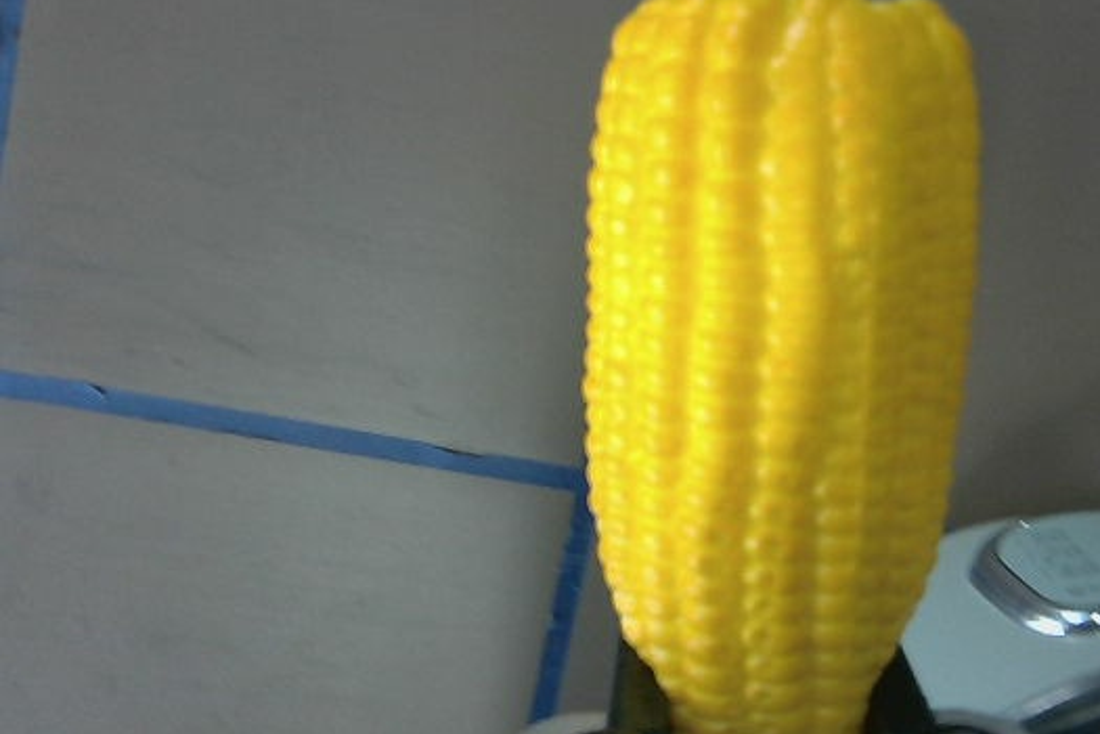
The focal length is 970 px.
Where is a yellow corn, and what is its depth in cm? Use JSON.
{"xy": [784, 219], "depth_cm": 10.2}
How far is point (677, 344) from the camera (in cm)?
10.9
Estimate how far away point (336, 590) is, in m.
0.383
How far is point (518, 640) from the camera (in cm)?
39.0
